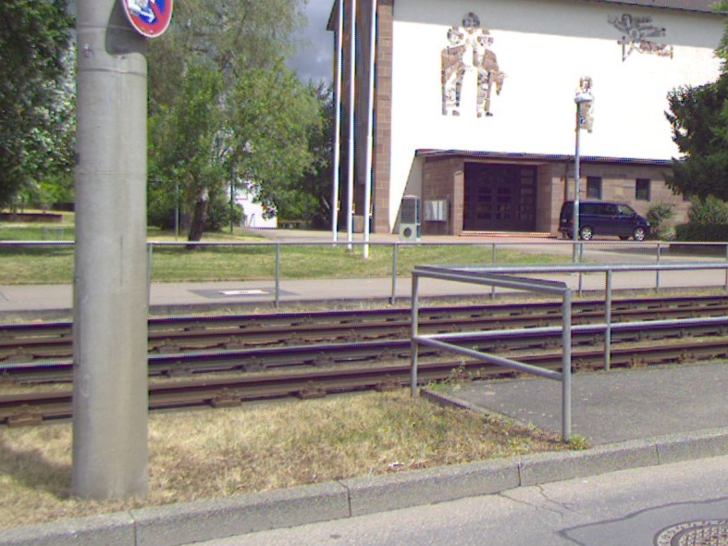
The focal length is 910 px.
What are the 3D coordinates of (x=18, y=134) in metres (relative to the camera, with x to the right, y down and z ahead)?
(-7.35, -2.90, 20.33)

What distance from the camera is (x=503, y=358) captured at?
904cm

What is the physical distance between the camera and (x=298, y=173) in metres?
56.7

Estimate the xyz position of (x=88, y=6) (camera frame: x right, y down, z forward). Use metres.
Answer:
(-9.32, -8.76, 31.68)

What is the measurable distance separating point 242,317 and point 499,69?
44002mm

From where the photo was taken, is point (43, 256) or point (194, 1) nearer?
point (43, 256)

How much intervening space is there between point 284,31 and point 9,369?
2948 cm

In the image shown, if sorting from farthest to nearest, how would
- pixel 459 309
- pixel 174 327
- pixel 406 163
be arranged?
1. pixel 406 163
2. pixel 459 309
3. pixel 174 327

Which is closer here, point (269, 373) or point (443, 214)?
point (269, 373)

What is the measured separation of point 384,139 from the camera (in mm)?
52547

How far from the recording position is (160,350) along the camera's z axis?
914 cm

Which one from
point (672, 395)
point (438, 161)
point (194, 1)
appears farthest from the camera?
point (438, 161)

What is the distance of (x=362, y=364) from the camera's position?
27.5 feet

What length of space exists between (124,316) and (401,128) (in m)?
42.0

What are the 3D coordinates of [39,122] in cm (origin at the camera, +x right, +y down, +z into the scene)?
(-679, -308, 1986)

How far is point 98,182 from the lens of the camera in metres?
50.1

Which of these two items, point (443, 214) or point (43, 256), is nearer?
point (43, 256)

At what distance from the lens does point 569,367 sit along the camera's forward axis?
8696 mm

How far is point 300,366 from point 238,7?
77.6 feet

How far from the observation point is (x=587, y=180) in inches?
1913

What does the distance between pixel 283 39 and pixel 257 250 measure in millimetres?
16618

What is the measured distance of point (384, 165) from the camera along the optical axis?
52640mm

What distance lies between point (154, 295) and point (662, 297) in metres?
8.65
